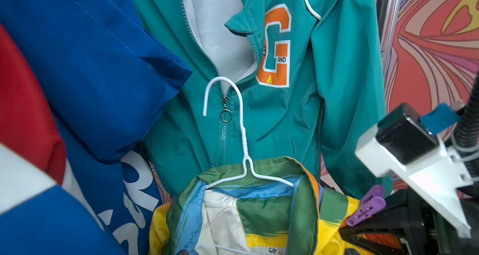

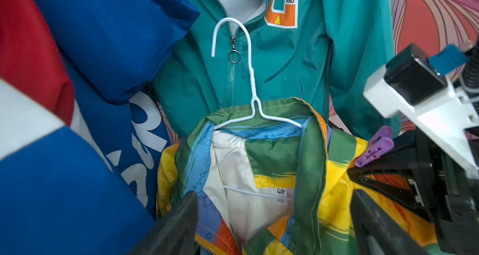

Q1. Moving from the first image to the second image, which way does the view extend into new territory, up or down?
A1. down

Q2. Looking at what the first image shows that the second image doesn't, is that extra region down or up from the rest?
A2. up

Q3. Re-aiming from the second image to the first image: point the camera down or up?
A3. up

